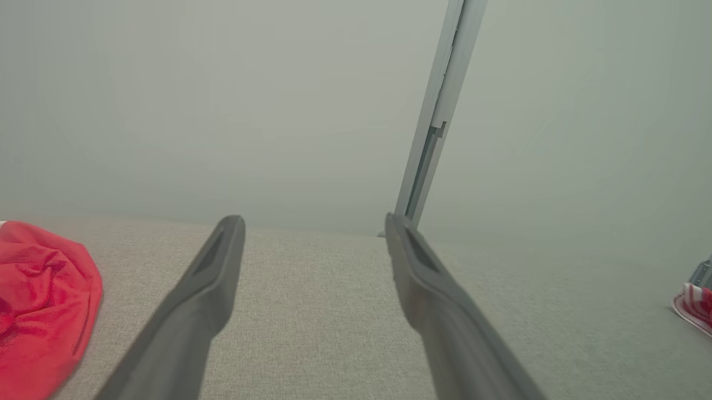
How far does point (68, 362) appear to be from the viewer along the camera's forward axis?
0.669 feet

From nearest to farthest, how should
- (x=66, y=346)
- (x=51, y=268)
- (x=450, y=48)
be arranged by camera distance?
(x=66, y=346) → (x=51, y=268) → (x=450, y=48)

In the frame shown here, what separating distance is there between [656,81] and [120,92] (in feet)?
3.581

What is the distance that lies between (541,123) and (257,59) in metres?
0.607

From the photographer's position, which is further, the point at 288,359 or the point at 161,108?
the point at 161,108

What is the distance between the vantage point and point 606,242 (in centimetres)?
97.4

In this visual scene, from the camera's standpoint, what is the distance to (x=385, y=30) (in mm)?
648

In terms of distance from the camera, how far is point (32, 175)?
0.584 metres

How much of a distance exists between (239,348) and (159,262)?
0.476ft

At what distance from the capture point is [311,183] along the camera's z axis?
72.9 centimetres

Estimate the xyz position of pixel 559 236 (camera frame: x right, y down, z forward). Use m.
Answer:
(0.510, 0.092, 0.936)

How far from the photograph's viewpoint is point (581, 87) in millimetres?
783

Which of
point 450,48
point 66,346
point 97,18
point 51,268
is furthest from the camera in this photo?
point 450,48

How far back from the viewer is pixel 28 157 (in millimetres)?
570

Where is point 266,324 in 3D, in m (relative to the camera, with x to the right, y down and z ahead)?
(-0.074, 0.103, 0.287)

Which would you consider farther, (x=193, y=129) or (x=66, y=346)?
(x=193, y=129)

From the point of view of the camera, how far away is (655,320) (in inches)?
16.77

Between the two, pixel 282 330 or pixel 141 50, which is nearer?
pixel 282 330

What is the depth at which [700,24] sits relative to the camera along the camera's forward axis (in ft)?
2.552

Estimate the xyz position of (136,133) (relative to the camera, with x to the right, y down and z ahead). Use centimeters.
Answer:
(-39.8, -12.0, 60.5)

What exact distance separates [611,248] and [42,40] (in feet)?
4.347

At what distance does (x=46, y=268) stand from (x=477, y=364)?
1.115 feet

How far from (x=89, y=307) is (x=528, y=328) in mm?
388
